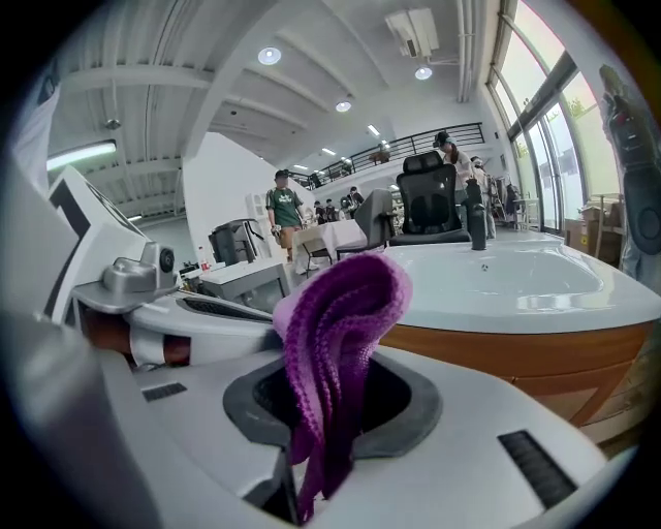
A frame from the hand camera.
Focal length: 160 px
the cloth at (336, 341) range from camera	7 centimeters.
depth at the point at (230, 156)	279 centimeters.
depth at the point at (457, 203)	101 centimeters.
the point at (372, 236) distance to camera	110 centimeters.
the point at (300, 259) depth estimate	204 centimeters.
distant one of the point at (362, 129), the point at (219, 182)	The point at (362, 129).
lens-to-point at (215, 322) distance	7 centimeters.
